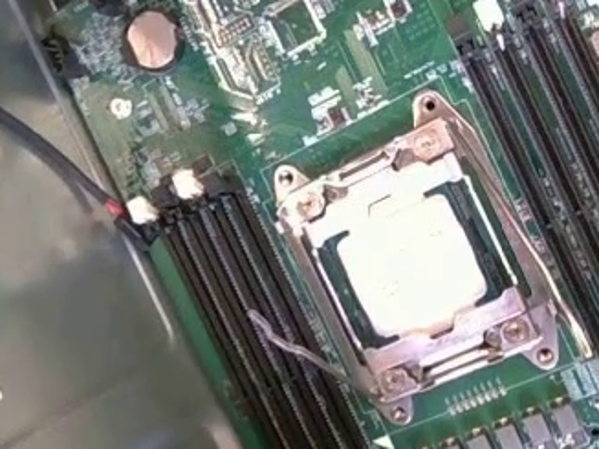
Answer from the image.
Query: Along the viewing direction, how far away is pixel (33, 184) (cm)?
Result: 24.1
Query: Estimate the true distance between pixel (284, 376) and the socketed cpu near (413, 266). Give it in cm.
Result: 6.5
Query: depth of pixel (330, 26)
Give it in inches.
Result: 10.0
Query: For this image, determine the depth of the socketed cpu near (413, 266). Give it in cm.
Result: 24.4
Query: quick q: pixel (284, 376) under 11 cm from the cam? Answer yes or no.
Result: No.
